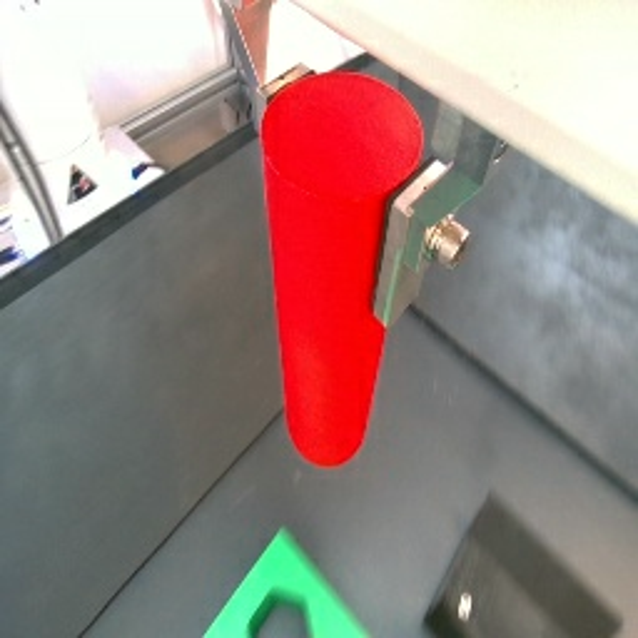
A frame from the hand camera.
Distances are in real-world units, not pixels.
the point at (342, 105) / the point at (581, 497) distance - 42.7 centimeters
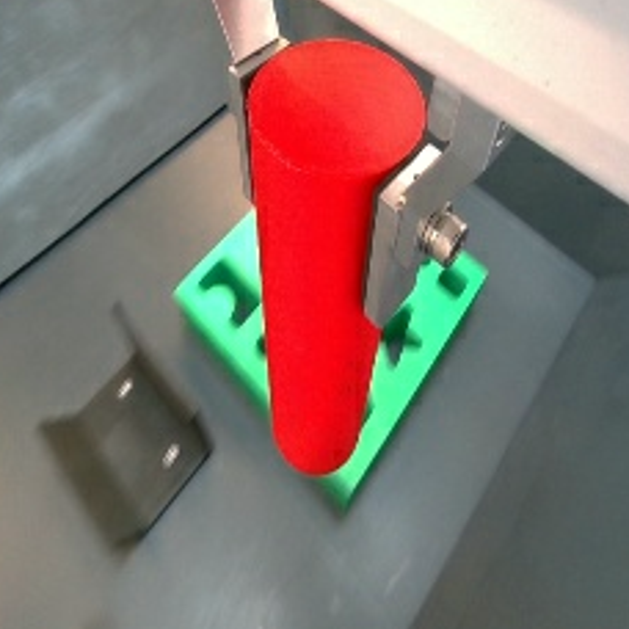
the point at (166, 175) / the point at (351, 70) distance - 48.6 centimeters
